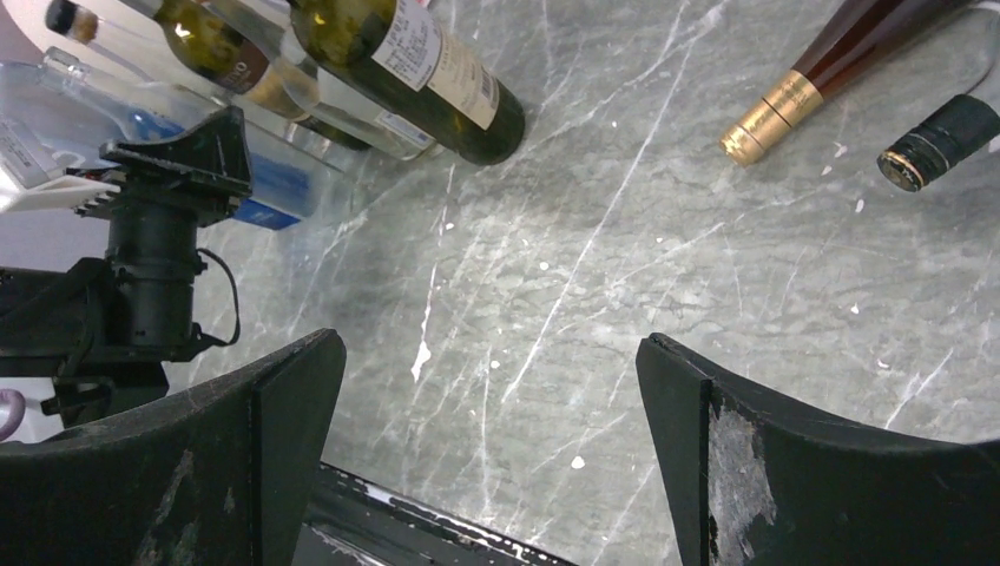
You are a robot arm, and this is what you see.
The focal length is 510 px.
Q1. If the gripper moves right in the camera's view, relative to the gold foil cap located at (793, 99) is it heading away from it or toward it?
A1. toward it

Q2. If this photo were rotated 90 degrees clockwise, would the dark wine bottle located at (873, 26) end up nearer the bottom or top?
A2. bottom

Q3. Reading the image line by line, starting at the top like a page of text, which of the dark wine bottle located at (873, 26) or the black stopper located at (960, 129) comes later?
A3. the black stopper

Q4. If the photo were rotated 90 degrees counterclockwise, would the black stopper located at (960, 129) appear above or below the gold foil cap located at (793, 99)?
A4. above

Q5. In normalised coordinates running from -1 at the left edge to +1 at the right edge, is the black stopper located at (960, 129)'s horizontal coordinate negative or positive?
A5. positive

